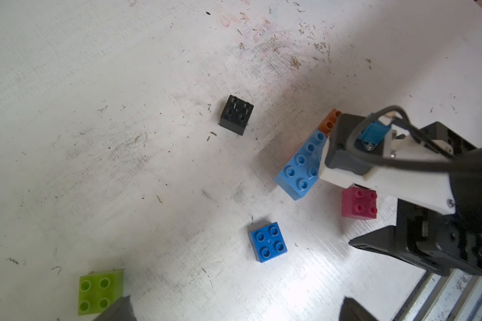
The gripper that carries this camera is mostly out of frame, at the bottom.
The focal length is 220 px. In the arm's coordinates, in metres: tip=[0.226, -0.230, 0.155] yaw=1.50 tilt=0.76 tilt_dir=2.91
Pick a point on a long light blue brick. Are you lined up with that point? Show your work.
Long light blue brick: at (302, 167)
Spot straight below the gripper: (216, 276)
Gap right in the image ≈ 0.075 m
Gap up in the image ≈ 0.096 m
Image right, in the arm's axes = (cos(yaw), sin(yaw)) = (cos(1.50), sin(1.50)) = (0.071, 0.997)
Image up, in the arm's axes = (-sin(yaw), cos(yaw)) = (-0.997, 0.071)
Move = gap right × image right + gap up × image up = 0.075 × (0.071, 0.997) + 0.096 × (-0.997, 0.071) = (-0.090, 0.082) m
New position = tip + move = (0.226, -0.230) + (-0.090, 0.082) = (0.136, -0.148) m
Length of the move = √((-0.090)² + 0.082²) = 0.122 m
Lined up (within 0.02 m)? 0.122 ≥ 0.02, so no
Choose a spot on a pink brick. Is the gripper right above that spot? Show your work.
Pink brick: at (359, 202)
Spot straight below the gripper: (216, 276)
Gap right in the image ≈ 0.161 m
Gap up in the image ≈ 0.074 m
Image right, in the arm's axes = (cos(yaw), sin(yaw)) = (cos(1.50), sin(1.50)) = (0.071, 0.997)
Image up, in the arm's axes = (-sin(yaw), cos(yaw)) = (-0.997, 0.071)
Move = gap right × image right + gap up × image up = 0.161 × (0.071, 0.997) + 0.074 × (-0.997, 0.071) = (-0.062, 0.166) m
New position = tip + move = (0.226, -0.230) + (-0.062, 0.166) = (0.164, -0.064) m
Length of the move = √((-0.062)² + 0.166²) = 0.177 m
Lined up (within 0.02 m)? 0.177 ≥ 0.02, so no
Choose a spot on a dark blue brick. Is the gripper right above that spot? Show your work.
Dark blue brick: at (267, 242)
Spot straight below the gripper: (216, 276)
Gap right in the image ≈ 0.052 m
Gap up in the image ≈ 0.032 m
Image right, in the arm's axes = (cos(yaw), sin(yaw)) = (cos(1.50), sin(1.50)) = (0.071, 0.997)
Image up, in the arm's axes = (-sin(yaw), cos(yaw)) = (-0.997, 0.071)
Move = gap right × image right + gap up × image up = 0.052 × (0.071, 0.997) + 0.032 × (-0.997, 0.071) = (-0.028, 0.054) m
New position = tip + move = (0.226, -0.230) + (-0.028, 0.054) = (0.198, -0.176) m
Length of the move = √((-0.028)² + 0.054²) = 0.061 m
Lined up (within 0.02 m)? 0.061 ≥ 0.02, so no
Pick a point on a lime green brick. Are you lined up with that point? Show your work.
Lime green brick: at (99, 293)
Spot straight below the gripper: (216, 276)
Gap right in the image ≈ -0.106 m
Gap up in the image ≈ -0.012 m
Image right, in the arm's axes = (cos(yaw), sin(yaw)) = (cos(1.50), sin(1.50)) = (0.071, 0.997)
Image up, in the arm's axes = (-sin(yaw), cos(yaw)) = (-0.997, 0.071)
Move = gap right × image right + gap up × image up = -0.106 × (0.071, 0.997) + (-0.012) × (-0.997, 0.071) = (0.004, -0.107) m
New position = tip + move = (0.226, -0.230) + (0.004, -0.107) = (0.230, -0.337) m
Length of the move = √(0.004² + (-0.107)²) = 0.107 m
Lined up (within 0.02 m)? 0.107 ≥ 0.02, so no
